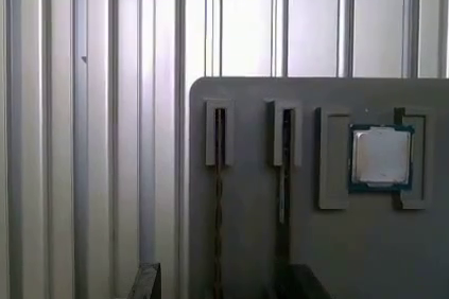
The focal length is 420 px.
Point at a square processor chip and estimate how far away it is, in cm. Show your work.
Pixel: (379, 146)
Edge pixels: (381, 125), (381, 190)
Span in the image = 190 - 125 = 65 px
True span ≈ 3.6 cm
Distance = focal length · true span / span in the image = 420 · 3.6 / 65 = 23.3 cm
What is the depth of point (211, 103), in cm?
22.0
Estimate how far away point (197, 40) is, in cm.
24.6
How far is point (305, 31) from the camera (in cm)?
24.6
